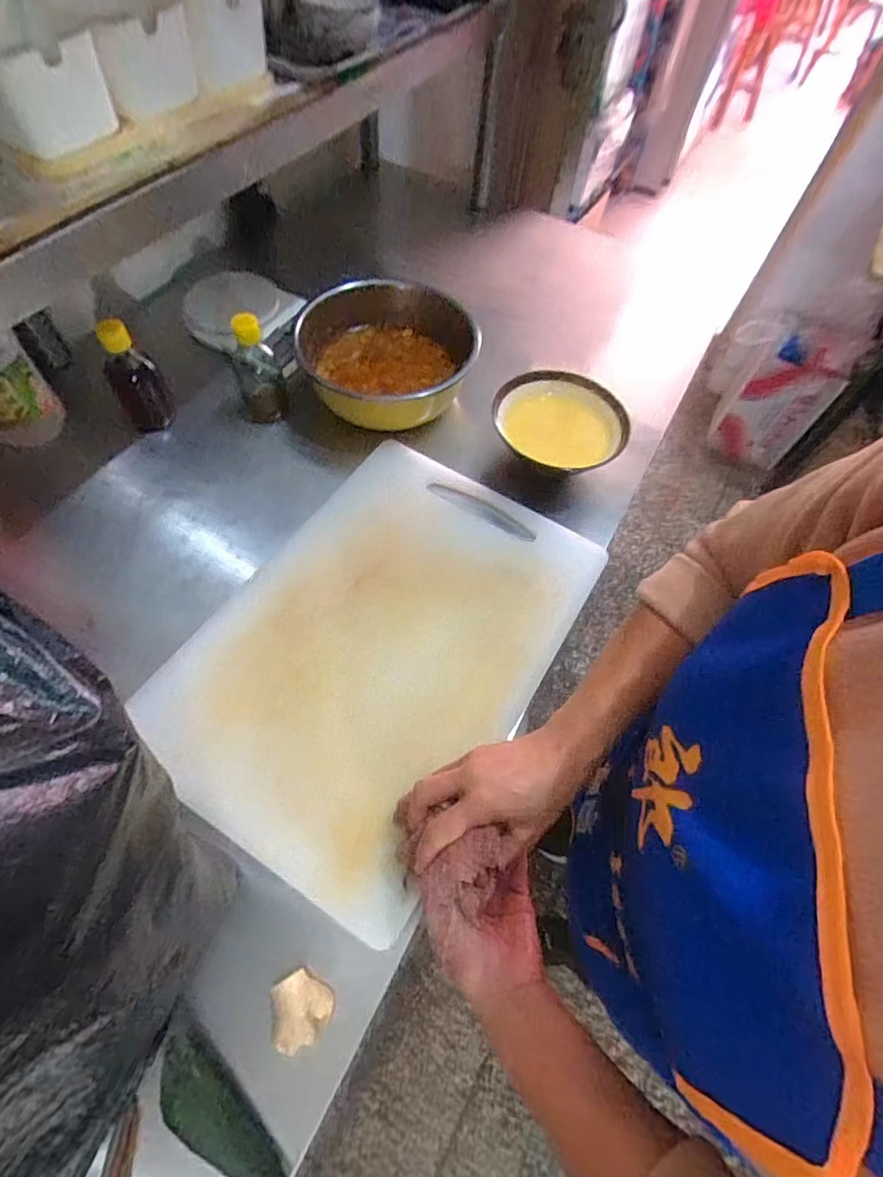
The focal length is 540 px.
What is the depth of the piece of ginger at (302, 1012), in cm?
41.3
